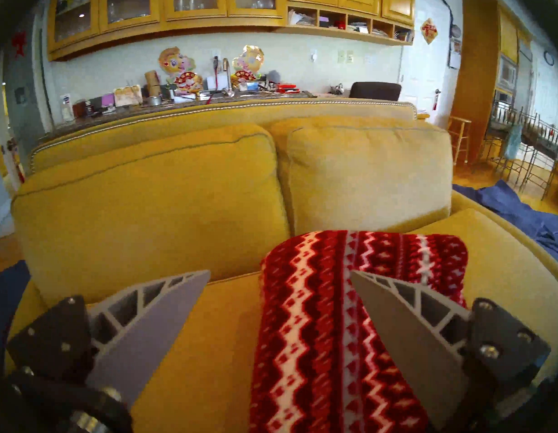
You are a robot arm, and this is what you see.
what is distance of the spot at (486, 194) to the camera approximately 76.7 inches
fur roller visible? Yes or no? no
Depth to the blanket near (322, 334), please. approximately 7.2 inches
